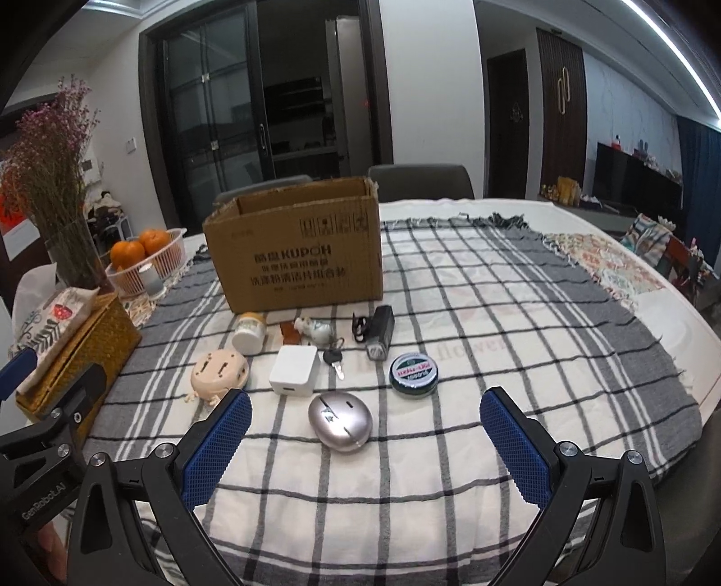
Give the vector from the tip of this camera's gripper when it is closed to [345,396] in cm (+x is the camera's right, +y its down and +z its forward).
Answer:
(-1.8, 4.0, 11.0)

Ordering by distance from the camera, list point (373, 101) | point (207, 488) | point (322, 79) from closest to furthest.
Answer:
point (207, 488) → point (373, 101) → point (322, 79)

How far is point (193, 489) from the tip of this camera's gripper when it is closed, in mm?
90

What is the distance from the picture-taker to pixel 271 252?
13.05 inches

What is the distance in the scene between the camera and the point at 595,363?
0.253m

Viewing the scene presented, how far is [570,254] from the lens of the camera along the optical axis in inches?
18.81

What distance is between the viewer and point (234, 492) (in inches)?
7.26

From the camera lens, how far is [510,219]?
2.080 ft

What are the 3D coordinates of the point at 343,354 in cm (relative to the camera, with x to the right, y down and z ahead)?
(-2.4, 5.1, 31.6)

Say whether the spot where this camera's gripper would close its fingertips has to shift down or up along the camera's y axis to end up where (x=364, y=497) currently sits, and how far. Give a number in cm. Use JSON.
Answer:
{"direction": "down", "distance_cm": 11.1}

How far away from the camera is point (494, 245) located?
51.9 centimetres

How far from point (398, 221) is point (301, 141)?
321.6 cm

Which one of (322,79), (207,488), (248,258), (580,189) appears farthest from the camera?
(322,79)

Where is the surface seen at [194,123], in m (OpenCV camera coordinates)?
(-1.085, -1.190, 1.219)

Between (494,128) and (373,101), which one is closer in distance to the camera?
(373,101)

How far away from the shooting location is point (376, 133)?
138.6 centimetres

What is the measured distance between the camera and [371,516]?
0.556 ft

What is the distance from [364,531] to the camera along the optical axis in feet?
0.524

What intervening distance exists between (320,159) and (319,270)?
3.338 metres

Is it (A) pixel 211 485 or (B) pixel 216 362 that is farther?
(B) pixel 216 362

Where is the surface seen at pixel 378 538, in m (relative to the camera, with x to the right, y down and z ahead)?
(0.010, 0.168, 0.154)

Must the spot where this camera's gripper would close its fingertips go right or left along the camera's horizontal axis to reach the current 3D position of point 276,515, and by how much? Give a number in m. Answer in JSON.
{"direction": "left", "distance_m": 0.072}

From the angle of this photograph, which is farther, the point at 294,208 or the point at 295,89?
the point at 295,89

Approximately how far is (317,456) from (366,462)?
1.70 inches

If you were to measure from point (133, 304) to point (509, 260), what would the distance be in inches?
31.61

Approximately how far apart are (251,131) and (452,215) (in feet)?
4.579

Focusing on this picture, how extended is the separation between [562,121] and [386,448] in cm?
319.1
